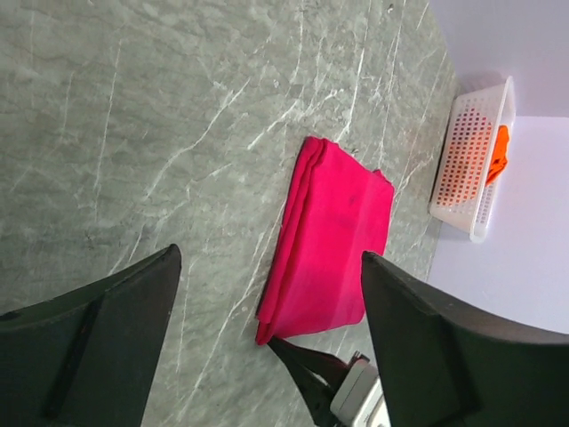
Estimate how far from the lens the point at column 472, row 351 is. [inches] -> Roughly 2.4 in
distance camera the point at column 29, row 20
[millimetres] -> Roughly 167 mm
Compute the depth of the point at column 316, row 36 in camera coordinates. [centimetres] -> Roughly 34.5 cm
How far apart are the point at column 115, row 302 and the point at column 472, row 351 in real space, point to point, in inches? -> Roughly 3.3 in
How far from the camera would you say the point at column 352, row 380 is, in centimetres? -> Roughly 24.7 cm
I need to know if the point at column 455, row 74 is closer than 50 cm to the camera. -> No
